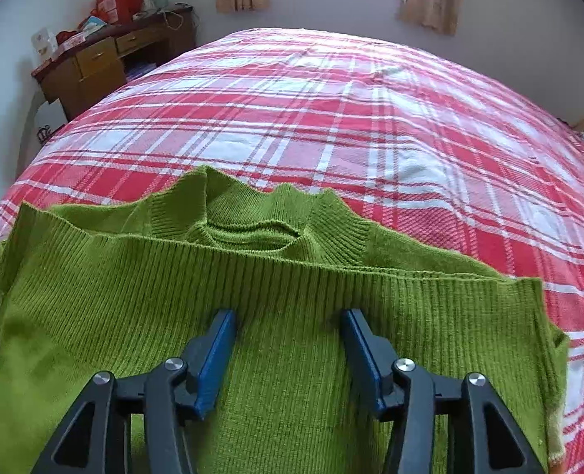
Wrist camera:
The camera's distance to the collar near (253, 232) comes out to 5.7 inches.
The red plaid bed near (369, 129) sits 8.9 inches from the camera.
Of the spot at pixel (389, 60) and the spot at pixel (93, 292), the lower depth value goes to the spot at pixel (93, 292).
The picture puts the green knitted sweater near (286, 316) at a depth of 4.4 inches.
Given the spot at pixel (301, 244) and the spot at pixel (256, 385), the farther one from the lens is the spot at pixel (301, 244).
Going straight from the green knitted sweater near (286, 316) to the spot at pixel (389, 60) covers 23.5 inches.
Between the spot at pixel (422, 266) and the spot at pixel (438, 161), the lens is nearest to the spot at pixel (422, 266).
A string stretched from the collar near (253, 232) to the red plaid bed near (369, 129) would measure 6.5 inches.
